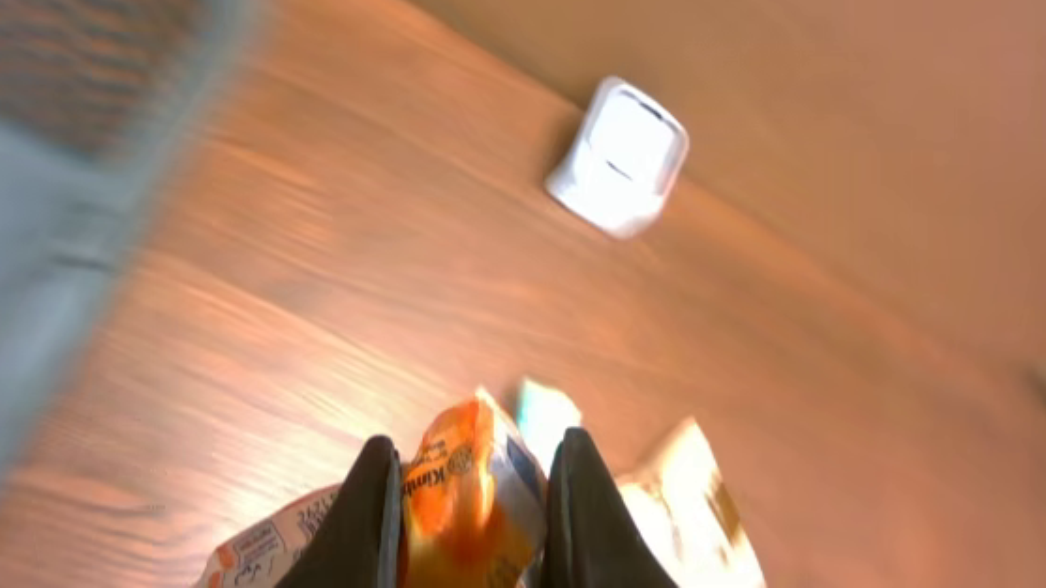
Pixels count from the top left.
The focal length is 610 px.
If the picture were rotated 90 degrees to the left, would the orange packet @ (461, 511) sit below or above the scanner?
[A] above
[B] below
B
Scanning the photo from right to left, which object comes up first: the scanner or the orange packet @ (461, 511)?
[A] the scanner
[B] the orange packet
A
Assuming they are the same real size, which would fill less of this camera's frame, the orange packet @ (461, 511) or the scanner?
[A] the orange packet
[B] the scanner
B
Towing the scanner and the orange packet @ (461, 511) away from the lens together, is the orange packet @ (461, 511) the trailing one?
[A] yes
[B] no
A
